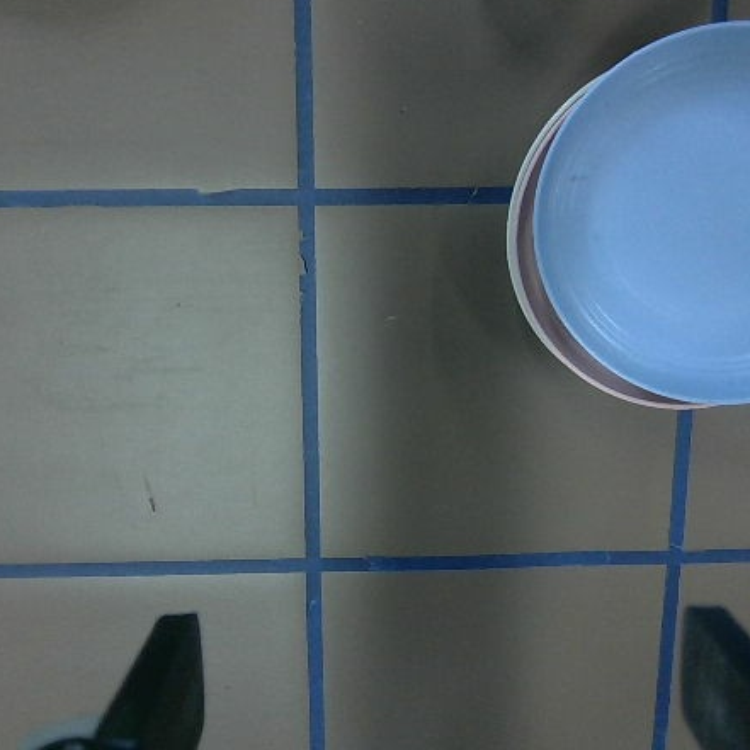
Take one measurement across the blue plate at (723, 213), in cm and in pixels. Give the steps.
Physical size ≈ 20.0 cm
Edges: (724, 24), (724, 402)
Size in the image = 402 - 24 = 378 px
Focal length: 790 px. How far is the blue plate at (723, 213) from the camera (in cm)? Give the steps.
Distance from the camera = focal length · physical size / size in the image = 790 · 20.0 / 378 = 41.8 cm
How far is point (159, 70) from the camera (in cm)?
45.5
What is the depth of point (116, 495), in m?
0.508
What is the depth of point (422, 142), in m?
0.469
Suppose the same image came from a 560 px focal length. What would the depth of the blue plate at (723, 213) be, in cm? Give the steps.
Distance from the camera = focal length · physical size / size in the image = 560 · 20.0 / 378 = 29.6 cm
